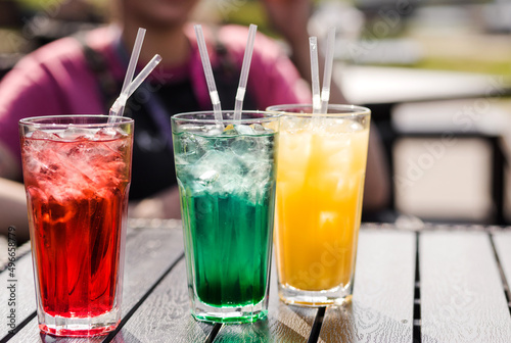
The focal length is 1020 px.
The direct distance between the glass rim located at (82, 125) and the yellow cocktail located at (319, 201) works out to 7.4 in.
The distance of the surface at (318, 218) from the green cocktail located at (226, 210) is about 3.2 in.
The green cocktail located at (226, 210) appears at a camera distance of 28.9 in.
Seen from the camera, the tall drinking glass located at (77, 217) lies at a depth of 27.9 in.
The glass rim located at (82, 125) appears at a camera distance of 28.0 in.
